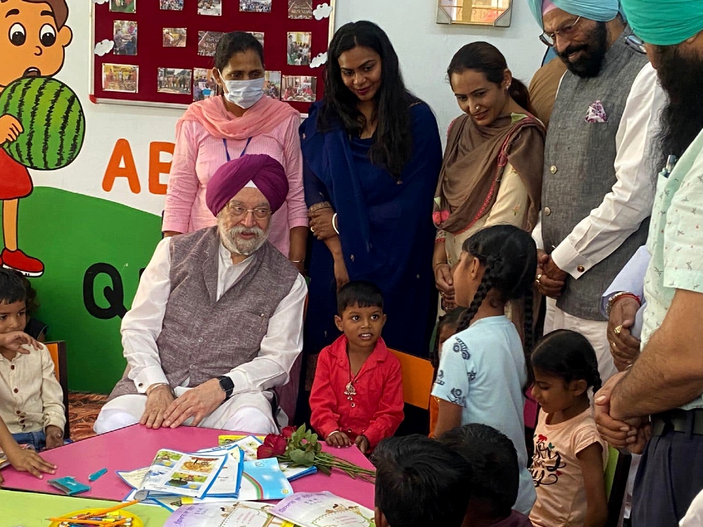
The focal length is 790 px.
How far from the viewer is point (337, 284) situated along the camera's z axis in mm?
3472

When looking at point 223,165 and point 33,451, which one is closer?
point 33,451

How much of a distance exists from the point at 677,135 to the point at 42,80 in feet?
12.0

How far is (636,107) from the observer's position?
95.4 inches

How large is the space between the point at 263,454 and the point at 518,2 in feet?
8.54

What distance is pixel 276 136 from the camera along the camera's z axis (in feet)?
11.7

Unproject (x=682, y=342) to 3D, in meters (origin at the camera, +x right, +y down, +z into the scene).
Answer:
(0.55, 0.13, 1.33)

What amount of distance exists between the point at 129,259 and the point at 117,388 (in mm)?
1618

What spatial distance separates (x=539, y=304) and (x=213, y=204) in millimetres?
1352

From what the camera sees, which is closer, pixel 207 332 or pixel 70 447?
pixel 70 447

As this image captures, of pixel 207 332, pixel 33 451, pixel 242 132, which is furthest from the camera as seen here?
pixel 242 132

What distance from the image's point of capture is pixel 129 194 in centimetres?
430

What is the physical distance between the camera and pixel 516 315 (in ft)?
9.67

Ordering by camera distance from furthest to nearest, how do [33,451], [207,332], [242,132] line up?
[242,132] > [207,332] > [33,451]

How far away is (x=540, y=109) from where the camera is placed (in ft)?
10.8

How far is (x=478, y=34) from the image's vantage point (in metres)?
3.79

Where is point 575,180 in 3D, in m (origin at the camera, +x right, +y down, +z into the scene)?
(0.77, -0.29, 2.71)

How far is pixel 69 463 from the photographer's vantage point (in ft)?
6.68

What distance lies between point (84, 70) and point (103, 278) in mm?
1146

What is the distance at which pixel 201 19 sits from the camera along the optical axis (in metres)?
4.04

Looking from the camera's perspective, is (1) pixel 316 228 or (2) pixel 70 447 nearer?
(2) pixel 70 447

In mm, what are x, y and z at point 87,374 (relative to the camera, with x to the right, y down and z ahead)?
(-1500, 632, 4460)

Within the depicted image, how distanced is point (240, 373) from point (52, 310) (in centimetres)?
209
